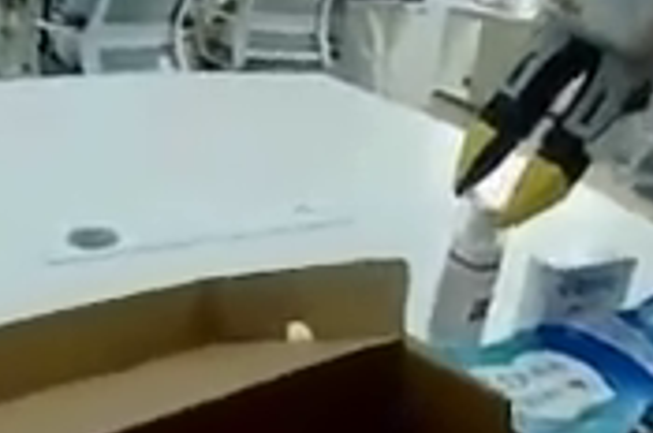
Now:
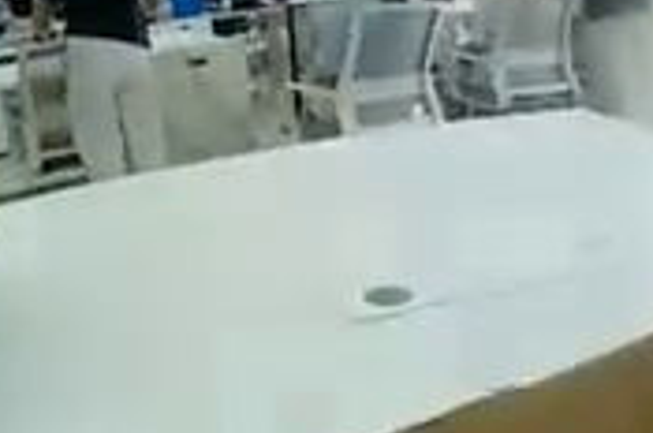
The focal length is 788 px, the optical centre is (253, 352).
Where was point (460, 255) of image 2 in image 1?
[173, 202]
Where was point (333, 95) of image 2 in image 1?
[80, 36]
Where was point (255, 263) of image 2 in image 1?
out of view
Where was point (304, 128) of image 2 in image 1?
[44, 66]
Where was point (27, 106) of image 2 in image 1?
out of view
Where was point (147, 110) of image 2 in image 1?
out of view
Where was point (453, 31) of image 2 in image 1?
out of view
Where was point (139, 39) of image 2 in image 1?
out of view
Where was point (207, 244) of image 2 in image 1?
out of view
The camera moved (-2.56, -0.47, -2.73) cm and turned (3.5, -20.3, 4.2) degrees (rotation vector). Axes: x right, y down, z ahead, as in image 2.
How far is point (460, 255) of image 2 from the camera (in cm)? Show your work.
Match in image 1: (173, 202)
Lens distortion: too large to triangulate
Depth by eye ≈ 71.3 cm
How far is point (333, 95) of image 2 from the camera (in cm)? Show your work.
Match in image 1: (80, 36)
Lens distortion: too large to triangulate
Depth by eye ≈ 268.3 cm
